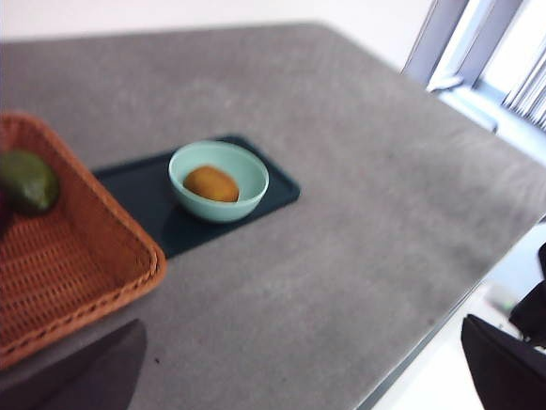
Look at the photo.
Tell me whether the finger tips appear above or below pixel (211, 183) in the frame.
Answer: below
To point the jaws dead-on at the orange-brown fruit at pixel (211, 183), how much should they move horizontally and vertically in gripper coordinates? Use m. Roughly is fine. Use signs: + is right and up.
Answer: (-0.12, -0.06)
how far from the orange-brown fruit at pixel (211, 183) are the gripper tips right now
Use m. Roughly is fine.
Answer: 0.43
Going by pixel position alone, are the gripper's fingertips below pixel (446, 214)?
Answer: yes
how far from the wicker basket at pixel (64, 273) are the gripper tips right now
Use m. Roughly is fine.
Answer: 0.38
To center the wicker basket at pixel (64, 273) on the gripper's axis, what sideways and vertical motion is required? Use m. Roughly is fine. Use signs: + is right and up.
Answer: (-0.24, -0.12)
